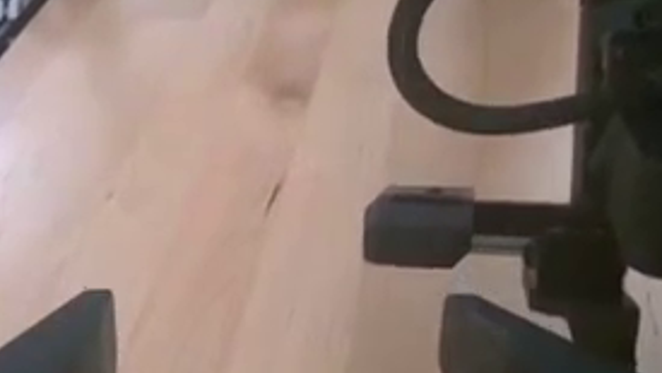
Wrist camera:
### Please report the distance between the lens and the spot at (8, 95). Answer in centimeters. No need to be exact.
50 cm

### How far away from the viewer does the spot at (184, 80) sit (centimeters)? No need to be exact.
50 cm

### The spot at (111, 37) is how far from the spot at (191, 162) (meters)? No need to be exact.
0.17 m

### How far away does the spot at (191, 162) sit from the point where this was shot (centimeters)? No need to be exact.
43 cm

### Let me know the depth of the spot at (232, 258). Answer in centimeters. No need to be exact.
37 cm

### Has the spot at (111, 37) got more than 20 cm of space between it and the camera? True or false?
true

